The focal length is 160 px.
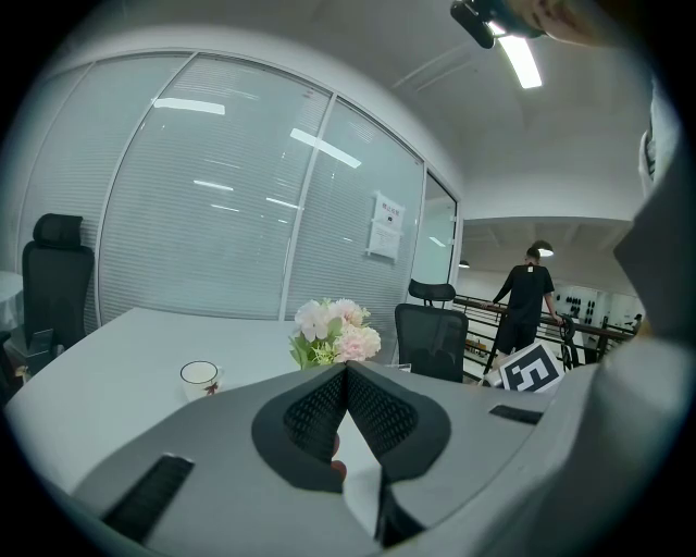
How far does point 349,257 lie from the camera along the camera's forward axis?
1113 mm

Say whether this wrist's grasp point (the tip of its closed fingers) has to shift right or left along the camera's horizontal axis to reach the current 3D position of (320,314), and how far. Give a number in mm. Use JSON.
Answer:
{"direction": "left", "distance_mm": 47}

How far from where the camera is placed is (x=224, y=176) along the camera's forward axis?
2.115 feet

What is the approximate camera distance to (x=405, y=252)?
1429 millimetres

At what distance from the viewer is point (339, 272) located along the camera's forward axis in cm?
108.6

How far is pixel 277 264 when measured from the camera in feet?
2.837

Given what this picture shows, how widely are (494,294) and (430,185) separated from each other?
4.210m

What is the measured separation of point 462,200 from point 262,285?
279.6 cm

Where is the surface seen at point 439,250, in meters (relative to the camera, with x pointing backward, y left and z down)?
(-1.869, -1.124, -0.341)

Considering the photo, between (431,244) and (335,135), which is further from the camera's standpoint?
(431,244)

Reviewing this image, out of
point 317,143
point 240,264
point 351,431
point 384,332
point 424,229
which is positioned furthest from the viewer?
point 424,229

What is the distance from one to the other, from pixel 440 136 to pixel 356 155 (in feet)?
5.598

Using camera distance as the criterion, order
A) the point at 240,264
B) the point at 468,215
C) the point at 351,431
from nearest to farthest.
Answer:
the point at 351,431 → the point at 240,264 → the point at 468,215

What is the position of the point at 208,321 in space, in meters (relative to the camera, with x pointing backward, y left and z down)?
(-0.631, 0.674, 0.208)

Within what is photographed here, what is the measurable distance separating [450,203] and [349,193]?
1.734 metres

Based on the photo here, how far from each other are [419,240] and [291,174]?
1239 mm

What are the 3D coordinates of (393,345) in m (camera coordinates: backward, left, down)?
(-1.502, -0.428, 0.655)

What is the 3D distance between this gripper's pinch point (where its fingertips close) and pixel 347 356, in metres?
0.080

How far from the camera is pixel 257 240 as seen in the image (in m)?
0.790

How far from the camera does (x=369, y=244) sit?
1.190 m

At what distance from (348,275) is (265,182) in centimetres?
76.9

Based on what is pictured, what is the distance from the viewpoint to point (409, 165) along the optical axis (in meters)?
1.355

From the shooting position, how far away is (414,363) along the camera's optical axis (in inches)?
34.95

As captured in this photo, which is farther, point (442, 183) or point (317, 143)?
point (442, 183)

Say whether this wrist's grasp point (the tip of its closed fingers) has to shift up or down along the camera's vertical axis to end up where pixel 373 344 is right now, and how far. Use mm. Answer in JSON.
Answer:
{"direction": "down", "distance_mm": 33}

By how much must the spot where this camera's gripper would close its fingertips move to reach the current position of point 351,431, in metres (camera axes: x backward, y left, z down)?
(-0.182, 0.002, 0.294)
